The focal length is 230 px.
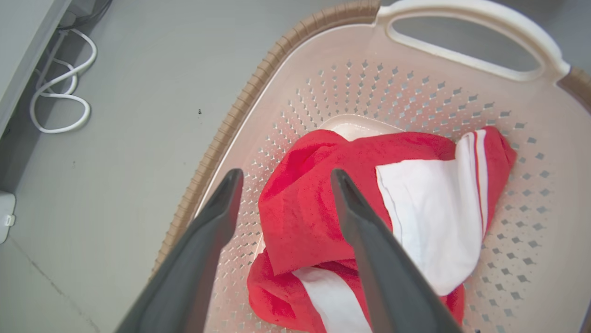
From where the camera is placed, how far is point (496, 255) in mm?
170

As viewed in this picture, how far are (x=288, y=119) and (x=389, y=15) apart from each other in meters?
0.12

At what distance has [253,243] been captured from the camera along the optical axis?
27.8 cm

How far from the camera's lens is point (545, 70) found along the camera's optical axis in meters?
0.13

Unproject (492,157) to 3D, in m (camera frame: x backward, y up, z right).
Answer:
(-0.171, 0.007, 0.152)

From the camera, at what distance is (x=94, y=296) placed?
0.35 metres

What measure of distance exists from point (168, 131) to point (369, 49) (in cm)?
32.0

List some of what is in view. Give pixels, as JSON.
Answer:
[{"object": "curly white cord", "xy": [61, 130]}]

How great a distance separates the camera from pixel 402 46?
17.0cm

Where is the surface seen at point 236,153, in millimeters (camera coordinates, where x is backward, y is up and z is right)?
(-194, 11, -50)

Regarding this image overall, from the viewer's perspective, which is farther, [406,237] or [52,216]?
[52,216]

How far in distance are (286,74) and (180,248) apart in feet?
0.53

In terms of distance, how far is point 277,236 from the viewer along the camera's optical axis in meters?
0.20

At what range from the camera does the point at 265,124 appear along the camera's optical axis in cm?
20.9

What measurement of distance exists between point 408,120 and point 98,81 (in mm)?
525

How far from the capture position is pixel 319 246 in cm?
18.1

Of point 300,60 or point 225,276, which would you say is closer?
point 300,60

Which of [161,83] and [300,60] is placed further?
[161,83]
